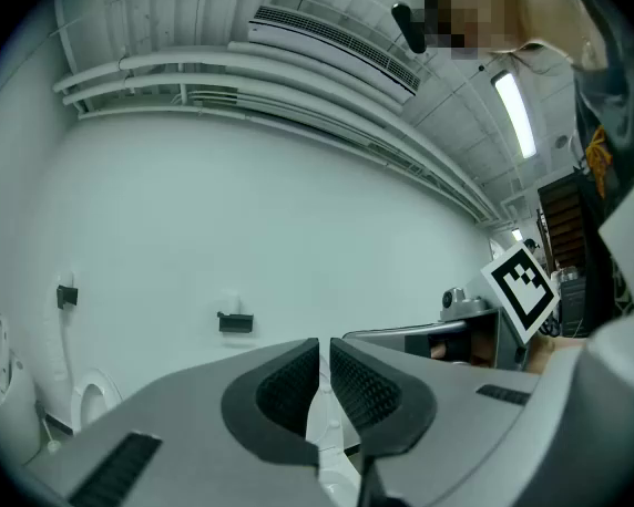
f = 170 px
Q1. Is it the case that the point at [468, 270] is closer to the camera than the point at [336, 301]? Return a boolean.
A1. false

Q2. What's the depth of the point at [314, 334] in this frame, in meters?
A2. 0.948 metres

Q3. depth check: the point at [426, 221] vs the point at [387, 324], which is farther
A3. the point at [426, 221]

